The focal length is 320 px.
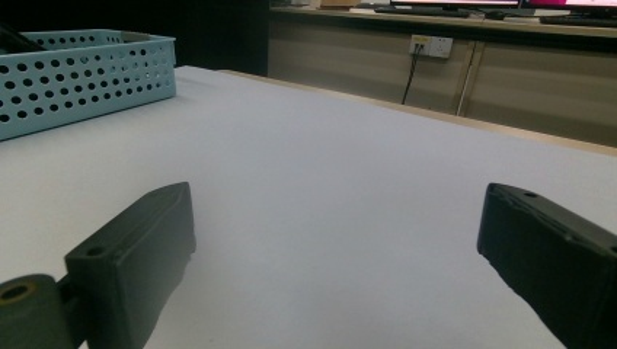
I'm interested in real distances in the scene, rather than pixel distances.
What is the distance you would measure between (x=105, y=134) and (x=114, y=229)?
0.355 m

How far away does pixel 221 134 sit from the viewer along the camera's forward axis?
36.8 centimetres

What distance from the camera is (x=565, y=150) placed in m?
0.362

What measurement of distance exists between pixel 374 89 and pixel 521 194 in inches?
61.33

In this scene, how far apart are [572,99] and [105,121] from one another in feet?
5.030

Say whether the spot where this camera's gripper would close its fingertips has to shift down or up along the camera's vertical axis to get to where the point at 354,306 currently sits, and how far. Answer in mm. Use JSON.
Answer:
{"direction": "down", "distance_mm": 67}

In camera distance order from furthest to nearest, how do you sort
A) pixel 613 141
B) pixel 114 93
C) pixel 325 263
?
1. pixel 613 141
2. pixel 114 93
3. pixel 325 263

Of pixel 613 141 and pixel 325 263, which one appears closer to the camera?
pixel 325 263

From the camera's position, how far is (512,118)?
133.8cm

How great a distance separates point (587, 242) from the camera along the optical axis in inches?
2.48

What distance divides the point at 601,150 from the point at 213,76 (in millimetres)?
614

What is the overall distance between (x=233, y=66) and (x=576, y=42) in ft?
4.155

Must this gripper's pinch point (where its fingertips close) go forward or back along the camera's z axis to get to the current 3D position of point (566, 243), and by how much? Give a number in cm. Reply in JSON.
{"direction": "back", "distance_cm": 4.6}

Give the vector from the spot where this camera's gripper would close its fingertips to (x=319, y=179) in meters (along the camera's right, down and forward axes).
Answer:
(0.002, -0.002, 0.175)

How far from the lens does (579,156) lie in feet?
1.148

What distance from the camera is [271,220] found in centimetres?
23.6

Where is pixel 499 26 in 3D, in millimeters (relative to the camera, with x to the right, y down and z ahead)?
(720, -553, 1177)

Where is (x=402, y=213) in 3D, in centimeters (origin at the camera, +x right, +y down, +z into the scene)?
(7.4, 3.1, 24.9)

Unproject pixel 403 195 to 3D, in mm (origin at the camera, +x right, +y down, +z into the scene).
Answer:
(82, 18, 271)

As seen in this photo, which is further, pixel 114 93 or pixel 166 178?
pixel 114 93

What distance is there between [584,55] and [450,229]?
1353 millimetres

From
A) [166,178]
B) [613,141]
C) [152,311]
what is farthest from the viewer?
[613,141]

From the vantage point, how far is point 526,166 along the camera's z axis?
0.323 m

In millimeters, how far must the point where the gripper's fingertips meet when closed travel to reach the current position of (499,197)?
51

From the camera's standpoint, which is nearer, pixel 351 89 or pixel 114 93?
pixel 114 93

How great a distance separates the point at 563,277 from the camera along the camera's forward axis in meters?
0.067

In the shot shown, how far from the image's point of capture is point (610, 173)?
31.5cm
